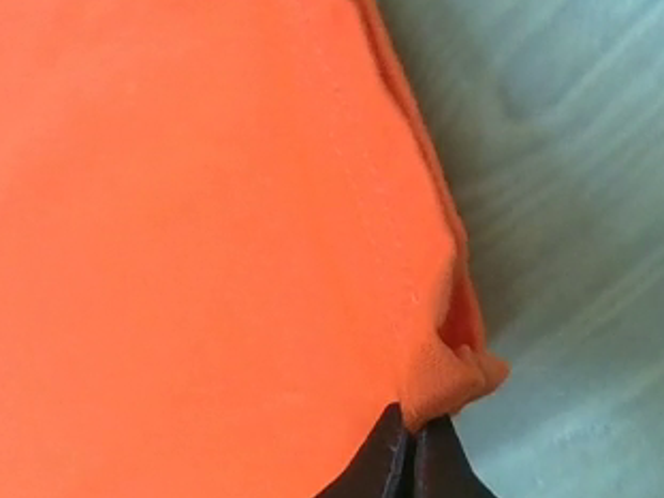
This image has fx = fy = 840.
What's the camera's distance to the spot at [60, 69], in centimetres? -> About 20.3 centimetres.
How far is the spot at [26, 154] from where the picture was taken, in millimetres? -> Close to 212 millimetres.
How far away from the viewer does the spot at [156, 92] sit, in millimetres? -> About 195 millimetres.
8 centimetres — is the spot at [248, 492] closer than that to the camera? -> No.
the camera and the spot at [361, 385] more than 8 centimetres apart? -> Yes.
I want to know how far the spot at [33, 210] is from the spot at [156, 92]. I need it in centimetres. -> Looks like 4.6 centimetres.
